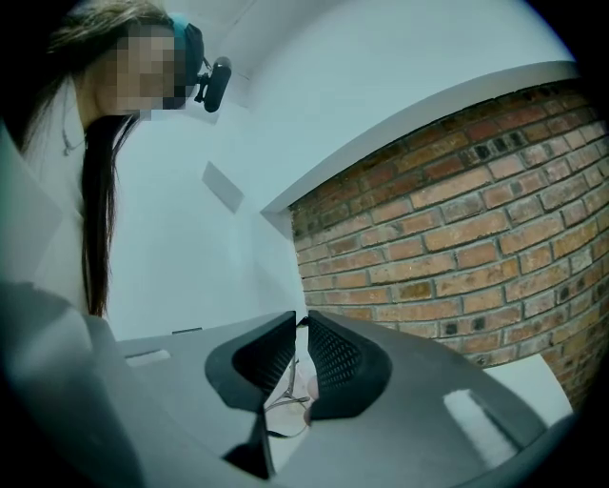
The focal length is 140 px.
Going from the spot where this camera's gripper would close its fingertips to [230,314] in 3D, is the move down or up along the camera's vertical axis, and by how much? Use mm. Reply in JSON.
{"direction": "down", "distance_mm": 202}

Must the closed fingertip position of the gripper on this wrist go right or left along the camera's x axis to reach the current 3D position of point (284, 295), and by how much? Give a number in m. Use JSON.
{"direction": "left", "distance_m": 0.077}

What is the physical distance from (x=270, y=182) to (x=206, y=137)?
540 millimetres

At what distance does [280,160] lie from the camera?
481mm

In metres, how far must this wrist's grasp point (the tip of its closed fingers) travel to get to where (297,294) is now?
0.532

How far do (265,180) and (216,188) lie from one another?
23.8cm

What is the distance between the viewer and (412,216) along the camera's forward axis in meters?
0.349

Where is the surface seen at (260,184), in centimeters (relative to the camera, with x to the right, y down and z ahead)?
(-18.6, -24.3, 56.9)

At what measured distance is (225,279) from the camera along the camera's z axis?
0.471 metres

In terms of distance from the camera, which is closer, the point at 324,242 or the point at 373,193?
the point at 373,193

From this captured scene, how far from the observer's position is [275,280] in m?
0.572

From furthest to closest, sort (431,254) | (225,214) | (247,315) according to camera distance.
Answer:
(225,214), (247,315), (431,254)

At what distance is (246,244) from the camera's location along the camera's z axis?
553mm

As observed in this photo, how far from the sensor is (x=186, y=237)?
439mm

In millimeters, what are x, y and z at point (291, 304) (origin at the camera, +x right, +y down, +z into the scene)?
(-54, 266, 577)

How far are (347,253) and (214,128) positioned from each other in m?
1.012

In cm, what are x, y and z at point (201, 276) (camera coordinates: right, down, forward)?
(-35.7, 12.2, 42.8)

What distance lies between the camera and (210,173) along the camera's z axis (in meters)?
0.546

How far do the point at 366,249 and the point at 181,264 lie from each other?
628 millimetres

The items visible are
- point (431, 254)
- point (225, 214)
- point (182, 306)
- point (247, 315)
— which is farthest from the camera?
point (225, 214)

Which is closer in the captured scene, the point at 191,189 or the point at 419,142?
the point at 419,142

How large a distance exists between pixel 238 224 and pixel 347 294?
505mm

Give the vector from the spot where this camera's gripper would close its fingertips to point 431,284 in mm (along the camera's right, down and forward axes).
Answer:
(346, 61, 193)

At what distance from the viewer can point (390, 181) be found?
15.44 inches

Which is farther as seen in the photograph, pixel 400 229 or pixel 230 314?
pixel 230 314

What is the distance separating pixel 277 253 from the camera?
2.019 ft

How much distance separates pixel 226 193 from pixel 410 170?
709 mm
